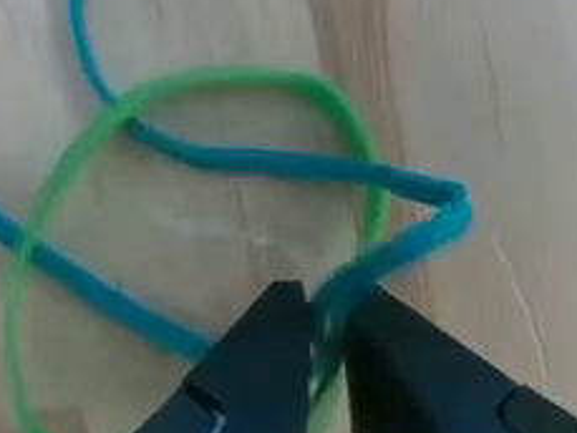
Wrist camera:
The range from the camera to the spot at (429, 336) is 9 cm.
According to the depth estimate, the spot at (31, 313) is 12 cm from the camera.
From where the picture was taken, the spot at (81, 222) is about 12 cm away.
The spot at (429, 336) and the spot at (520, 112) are 5 cm apart.
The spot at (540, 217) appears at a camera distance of 13 cm.
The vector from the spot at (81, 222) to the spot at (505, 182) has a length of 6 cm.
